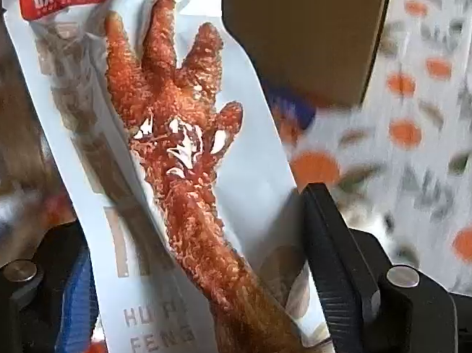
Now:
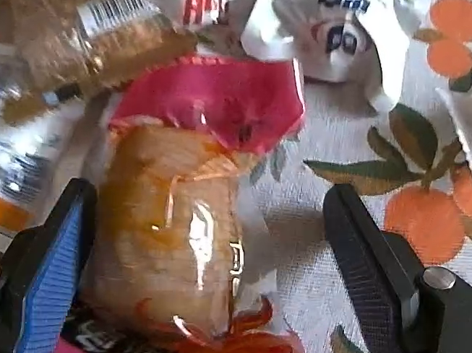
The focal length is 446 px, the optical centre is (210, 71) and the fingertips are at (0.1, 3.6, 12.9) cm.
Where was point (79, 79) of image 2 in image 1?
[37, 178]
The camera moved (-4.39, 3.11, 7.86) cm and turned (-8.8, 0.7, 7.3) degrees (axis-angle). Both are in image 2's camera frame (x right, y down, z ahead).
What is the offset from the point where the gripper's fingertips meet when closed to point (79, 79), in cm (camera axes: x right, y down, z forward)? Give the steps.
Same point in image 1: (37, 178)
Lens distortion: too large to triangulate
Depth ≈ 13.6 cm
Right of the camera = (x − centre x) × depth ÷ focal length = (79 − 210) × 13.6 ÷ 446 = -4.0 cm
Down from the camera = (y − centre y) × depth ÷ focal length = (79 − 71) × 13.6 ÷ 446 = 0.2 cm
Offset = (right, down, depth) − fingertips = (-4.0, 0.2, 13.6) − (0.1, 3.6, 12.9) = (-4.1, -3.4, 0.7) cm
Between the fingers? no
